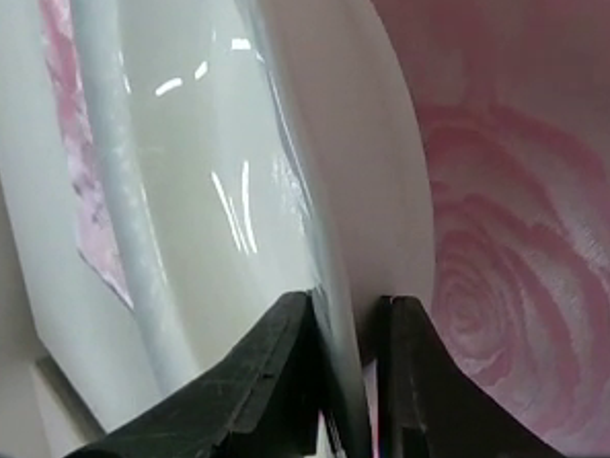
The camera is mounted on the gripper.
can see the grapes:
0
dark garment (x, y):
can't see any dark garment
plate (x, y):
(189, 93)
